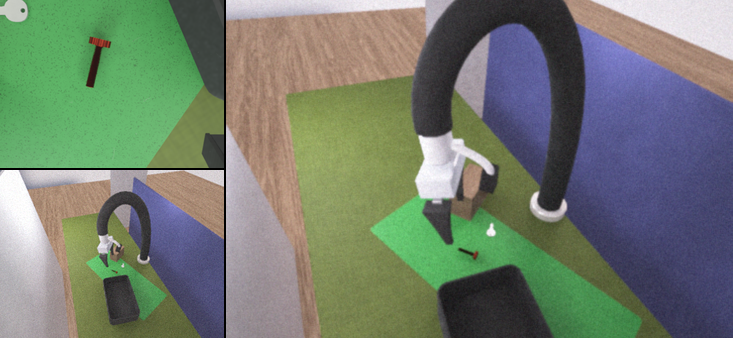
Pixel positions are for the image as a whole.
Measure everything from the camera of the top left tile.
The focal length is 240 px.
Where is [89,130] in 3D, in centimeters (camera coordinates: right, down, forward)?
(-2.2, 4.5, 23.2)

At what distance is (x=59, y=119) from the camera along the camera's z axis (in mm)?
227

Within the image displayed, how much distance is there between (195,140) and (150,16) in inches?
5.25

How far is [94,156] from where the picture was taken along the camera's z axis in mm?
238

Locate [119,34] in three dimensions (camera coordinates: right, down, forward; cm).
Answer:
(0.6, -4.5, 21.7)

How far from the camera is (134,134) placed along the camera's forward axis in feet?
0.778

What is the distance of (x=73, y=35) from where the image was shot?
214mm

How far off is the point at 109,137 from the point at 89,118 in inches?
1.13

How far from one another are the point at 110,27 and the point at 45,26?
57 mm

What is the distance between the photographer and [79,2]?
0.209 meters

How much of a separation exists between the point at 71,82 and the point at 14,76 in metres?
0.051

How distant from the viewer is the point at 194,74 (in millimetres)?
230

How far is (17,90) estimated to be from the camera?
0.718 feet

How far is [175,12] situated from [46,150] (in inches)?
7.01

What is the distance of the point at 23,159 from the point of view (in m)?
0.232

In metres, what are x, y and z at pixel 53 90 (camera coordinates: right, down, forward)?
(-0.054, 0.006, 0.222)

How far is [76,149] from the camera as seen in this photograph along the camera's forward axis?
23.5 centimetres

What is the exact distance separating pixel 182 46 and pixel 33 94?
146mm
